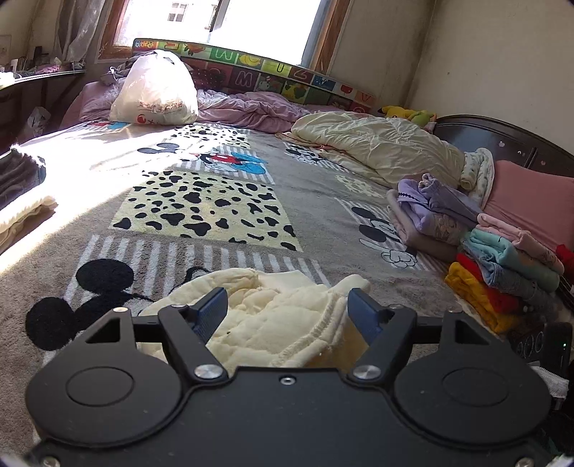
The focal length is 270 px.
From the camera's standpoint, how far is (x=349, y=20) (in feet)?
4.488

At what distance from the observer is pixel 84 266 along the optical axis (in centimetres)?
24.9

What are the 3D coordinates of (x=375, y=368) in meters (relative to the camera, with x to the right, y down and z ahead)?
(0.022, 0.035, 0.060)

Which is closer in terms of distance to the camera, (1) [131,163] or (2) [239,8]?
(1) [131,163]

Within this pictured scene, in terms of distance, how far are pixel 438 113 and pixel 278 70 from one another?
1108 mm

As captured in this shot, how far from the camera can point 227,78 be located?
4.679 feet

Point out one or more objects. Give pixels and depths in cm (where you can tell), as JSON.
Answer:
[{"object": "Mickey Mouse blanket", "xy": [201, 201], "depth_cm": 45.8}, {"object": "pink pillow", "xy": [530, 204]}, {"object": "bright window", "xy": [222, 22]}, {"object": "white plastic bag", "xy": [154, 89], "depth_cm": 86.7}, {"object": "dark headboard", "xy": [502, 140], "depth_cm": 99.1}, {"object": "cream fleece garment", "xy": [276, 323]}]

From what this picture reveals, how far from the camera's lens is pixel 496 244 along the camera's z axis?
382 mm

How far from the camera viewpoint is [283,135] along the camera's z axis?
47.19 inches

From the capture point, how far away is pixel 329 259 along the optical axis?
1.412ft

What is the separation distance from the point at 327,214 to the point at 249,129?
75.9cm

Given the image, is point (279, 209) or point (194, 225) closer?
point (194, 225)

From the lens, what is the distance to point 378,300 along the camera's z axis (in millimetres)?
367

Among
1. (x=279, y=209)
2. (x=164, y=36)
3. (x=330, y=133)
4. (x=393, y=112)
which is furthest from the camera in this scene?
(x=393, y=112)

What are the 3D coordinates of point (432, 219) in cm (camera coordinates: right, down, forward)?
(31.3, -2.5, 52.0)

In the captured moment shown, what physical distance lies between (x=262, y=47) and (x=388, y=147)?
115.3cm

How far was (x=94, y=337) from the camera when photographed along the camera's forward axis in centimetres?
6.6

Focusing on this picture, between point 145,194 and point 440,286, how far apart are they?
57.9cm
